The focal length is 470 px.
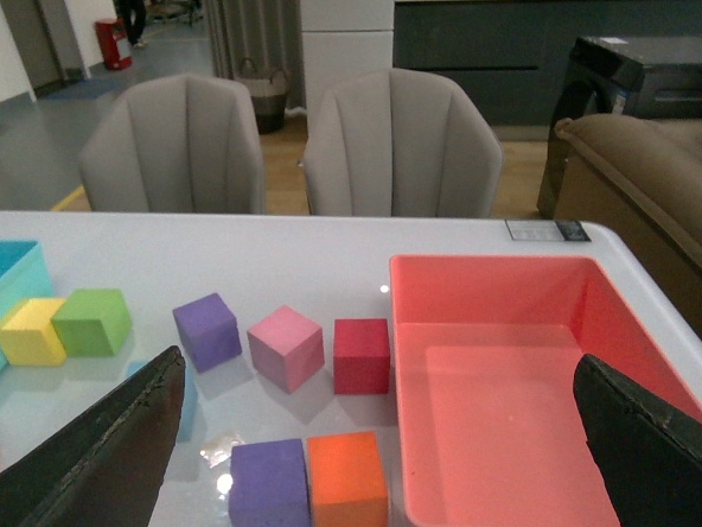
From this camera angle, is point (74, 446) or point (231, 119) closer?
point (74, 446)

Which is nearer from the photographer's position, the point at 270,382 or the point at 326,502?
the point at 326,502

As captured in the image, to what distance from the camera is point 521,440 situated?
1.585ft

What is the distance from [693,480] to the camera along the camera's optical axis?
2.82 inches

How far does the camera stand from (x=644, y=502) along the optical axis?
81 mm

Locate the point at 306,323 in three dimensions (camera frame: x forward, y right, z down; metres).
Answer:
(0.549, -0.052, 0.070)

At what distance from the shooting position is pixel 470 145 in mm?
1022

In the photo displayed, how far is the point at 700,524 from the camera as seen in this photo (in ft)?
0.232

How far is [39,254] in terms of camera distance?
62.9cm

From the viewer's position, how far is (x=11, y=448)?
479 mm

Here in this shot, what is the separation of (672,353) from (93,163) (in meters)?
1.194

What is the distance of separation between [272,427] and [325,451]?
0.407 feet

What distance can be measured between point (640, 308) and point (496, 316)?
0.224 metres

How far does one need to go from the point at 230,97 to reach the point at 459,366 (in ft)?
2.658

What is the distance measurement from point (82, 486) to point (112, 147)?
1.235 m

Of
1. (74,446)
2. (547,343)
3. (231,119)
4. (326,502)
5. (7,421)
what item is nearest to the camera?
(74,446)

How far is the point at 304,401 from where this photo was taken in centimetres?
53.4

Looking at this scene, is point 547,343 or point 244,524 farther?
point 547,343

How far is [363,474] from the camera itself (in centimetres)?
38.3

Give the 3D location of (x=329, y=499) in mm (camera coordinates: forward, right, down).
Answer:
(367, -17, 184)

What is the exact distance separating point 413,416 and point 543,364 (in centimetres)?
18.1

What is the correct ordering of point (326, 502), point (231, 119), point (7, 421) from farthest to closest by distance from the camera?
1. point (231, 119)
2. point (7, 421)
3. point (326, 502)

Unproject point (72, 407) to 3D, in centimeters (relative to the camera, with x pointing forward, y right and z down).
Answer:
(52.4, -31.5, 16.3)
